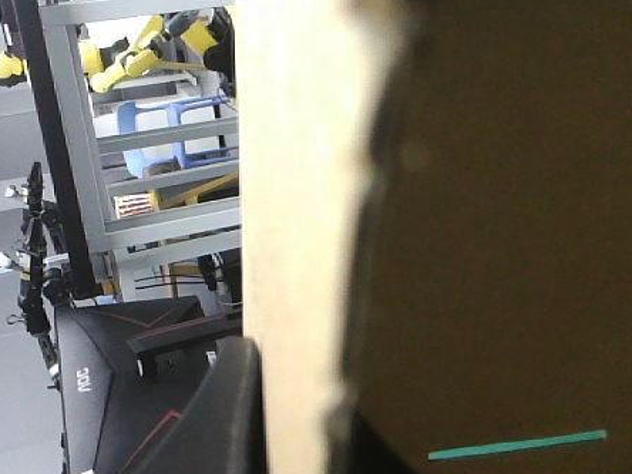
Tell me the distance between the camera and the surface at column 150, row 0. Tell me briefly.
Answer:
1.64 meters.
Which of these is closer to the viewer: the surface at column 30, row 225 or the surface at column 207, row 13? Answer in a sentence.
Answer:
It looks like the surface at column 30, row 225 is nearer.
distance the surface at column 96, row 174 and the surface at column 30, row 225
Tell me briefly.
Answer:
approx 0.45 meters
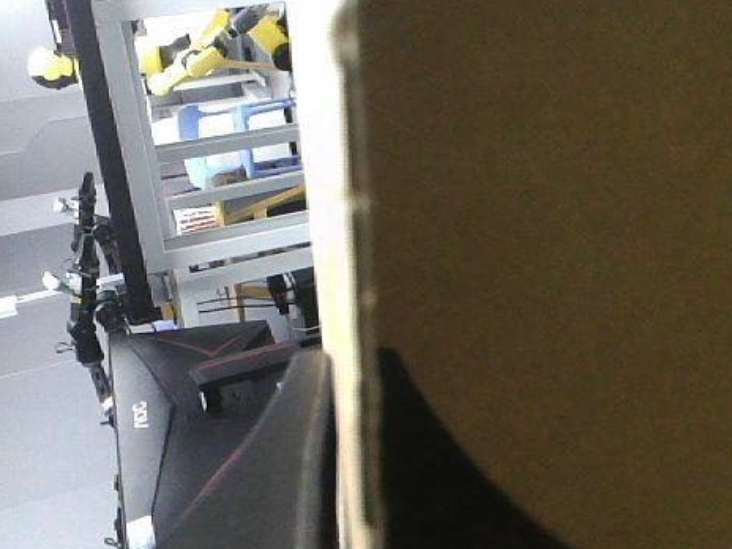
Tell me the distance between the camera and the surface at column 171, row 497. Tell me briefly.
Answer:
1.42 meters.
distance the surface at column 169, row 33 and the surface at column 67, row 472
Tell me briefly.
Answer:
approx 1.93 meters
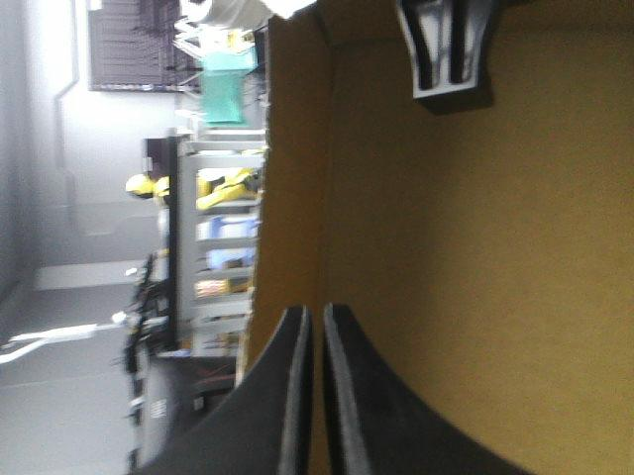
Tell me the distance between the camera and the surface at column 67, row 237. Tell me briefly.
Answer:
5.45 meters.
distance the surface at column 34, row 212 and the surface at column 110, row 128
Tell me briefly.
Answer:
approx 1.23 meters
